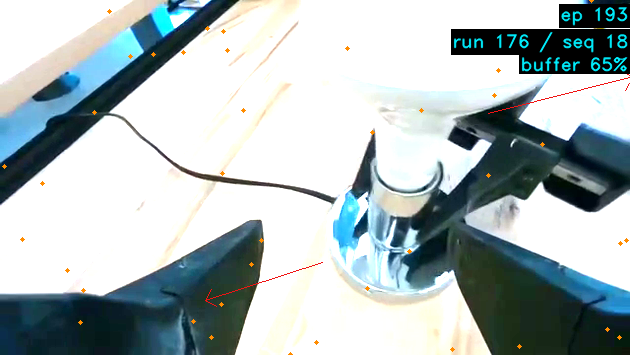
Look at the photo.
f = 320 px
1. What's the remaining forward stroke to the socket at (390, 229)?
Still 82 mm.
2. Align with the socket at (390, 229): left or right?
Easy: right.
